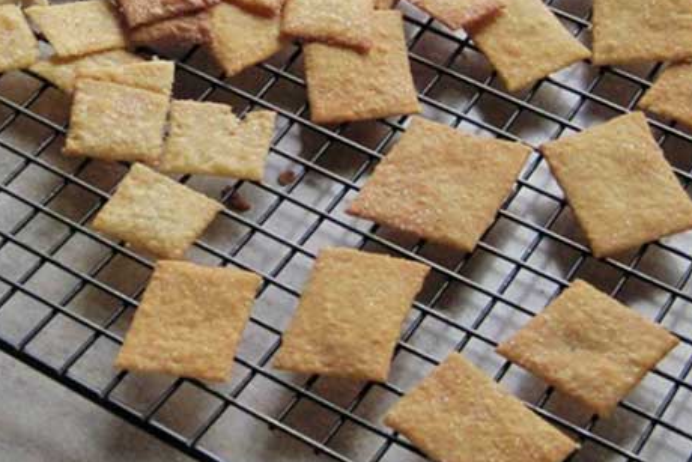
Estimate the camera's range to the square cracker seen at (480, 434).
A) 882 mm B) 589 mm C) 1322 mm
B)

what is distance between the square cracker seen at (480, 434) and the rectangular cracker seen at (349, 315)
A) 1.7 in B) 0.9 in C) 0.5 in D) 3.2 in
A)

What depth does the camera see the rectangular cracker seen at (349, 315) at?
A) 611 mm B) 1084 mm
A)

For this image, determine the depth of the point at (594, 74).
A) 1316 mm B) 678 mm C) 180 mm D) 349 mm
B)

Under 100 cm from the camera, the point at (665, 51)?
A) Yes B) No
A)

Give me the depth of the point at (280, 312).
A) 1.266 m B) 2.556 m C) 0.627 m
C)

